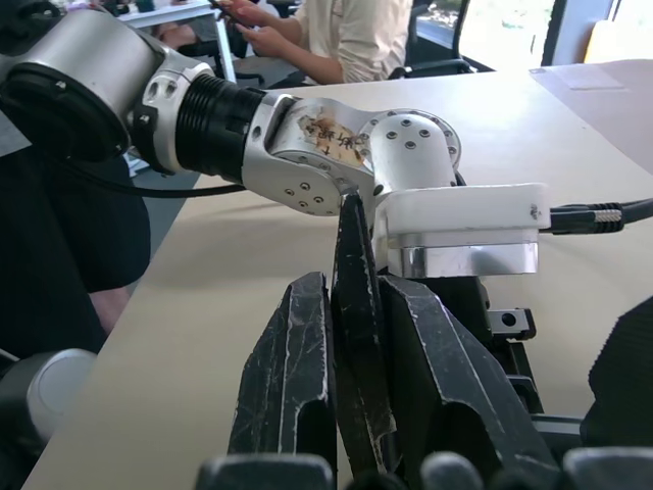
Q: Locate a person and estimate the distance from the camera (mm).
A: [347, 31], 1105 mm
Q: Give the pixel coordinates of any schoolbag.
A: The camera can't see the schoolbag from here.
